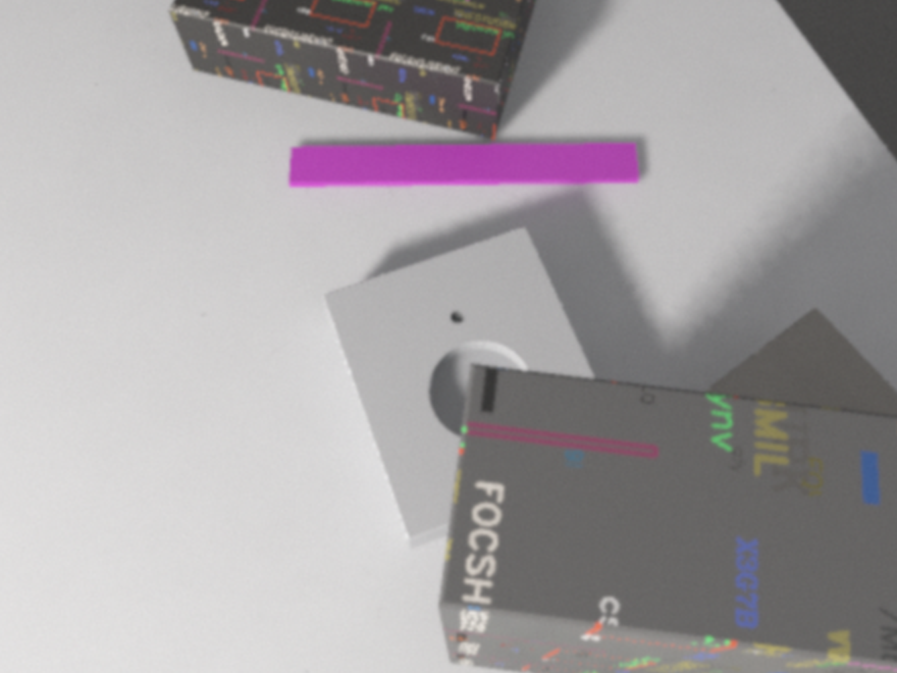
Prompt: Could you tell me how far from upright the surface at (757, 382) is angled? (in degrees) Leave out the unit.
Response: 90

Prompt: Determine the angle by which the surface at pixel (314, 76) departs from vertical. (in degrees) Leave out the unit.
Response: 0

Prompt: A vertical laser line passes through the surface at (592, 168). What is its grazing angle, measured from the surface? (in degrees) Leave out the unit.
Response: 88

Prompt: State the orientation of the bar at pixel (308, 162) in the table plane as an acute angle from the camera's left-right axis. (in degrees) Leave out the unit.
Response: 1

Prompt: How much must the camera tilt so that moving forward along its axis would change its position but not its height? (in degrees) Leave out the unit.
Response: 69

